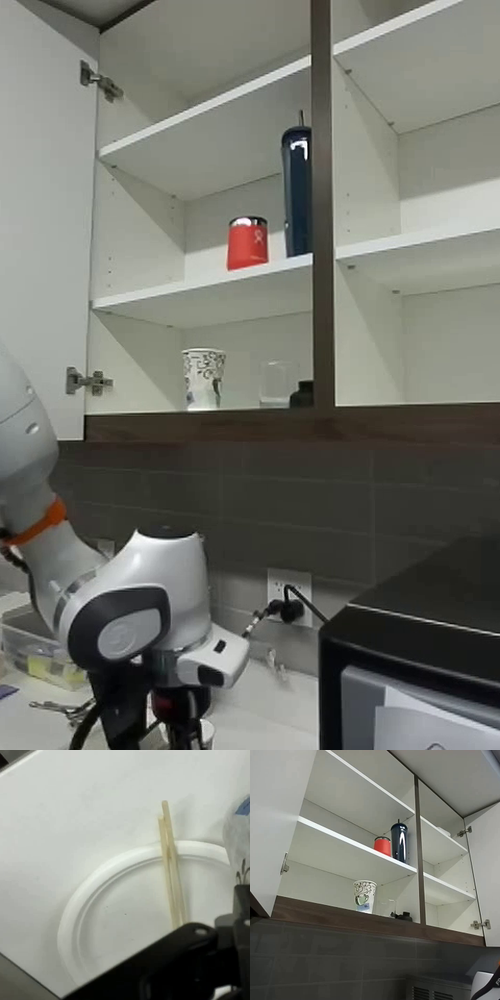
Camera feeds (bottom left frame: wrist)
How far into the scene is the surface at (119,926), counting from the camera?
around 36.6 centimeters
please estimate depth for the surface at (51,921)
around 36.3 centimeters
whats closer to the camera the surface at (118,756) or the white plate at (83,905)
the surface at (118,756)
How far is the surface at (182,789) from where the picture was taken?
around 29.5 centimeters
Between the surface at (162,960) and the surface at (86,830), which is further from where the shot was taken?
the surface at (86,830)
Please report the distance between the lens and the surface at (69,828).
around 31.2 centimeters
